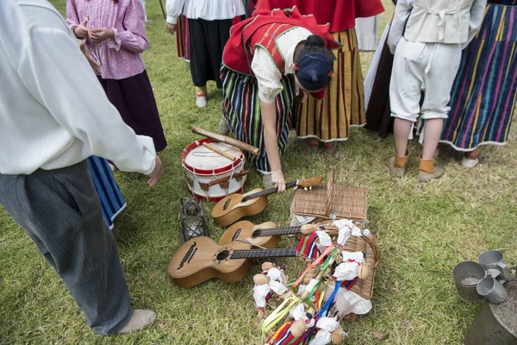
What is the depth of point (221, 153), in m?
2.65
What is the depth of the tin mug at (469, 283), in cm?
184.6
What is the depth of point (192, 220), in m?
2.35
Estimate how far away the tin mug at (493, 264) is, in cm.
168.1
